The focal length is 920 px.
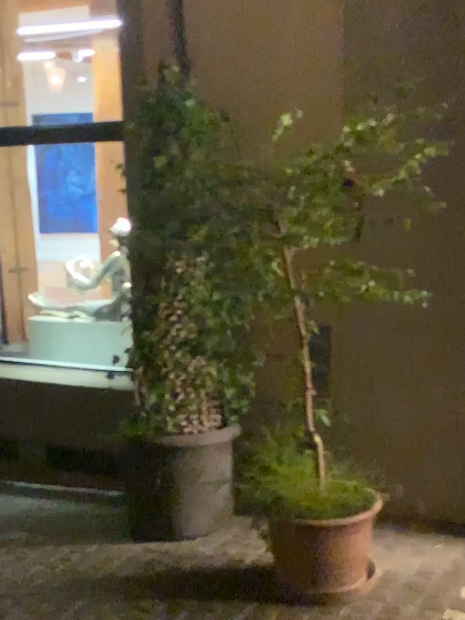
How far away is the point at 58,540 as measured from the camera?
4298 mm

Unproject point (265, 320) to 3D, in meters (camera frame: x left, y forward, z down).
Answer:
(-0.13, 3.61, 0.04)

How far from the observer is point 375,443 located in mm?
4381

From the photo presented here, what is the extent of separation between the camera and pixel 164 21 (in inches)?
183

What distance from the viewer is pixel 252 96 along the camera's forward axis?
4503mm

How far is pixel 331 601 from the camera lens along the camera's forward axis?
3485 mm

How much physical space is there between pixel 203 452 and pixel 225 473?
146 millimetres

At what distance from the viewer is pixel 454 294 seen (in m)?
4.14

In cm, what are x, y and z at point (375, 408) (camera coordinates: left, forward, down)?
(-68, 438, 47)

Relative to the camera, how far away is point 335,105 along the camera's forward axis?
14.1 feet

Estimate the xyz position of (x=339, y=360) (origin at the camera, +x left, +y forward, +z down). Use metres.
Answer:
(-0.52, 4.46, 0.24)

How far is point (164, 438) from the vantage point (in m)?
4.23

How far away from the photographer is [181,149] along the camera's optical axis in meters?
4.06
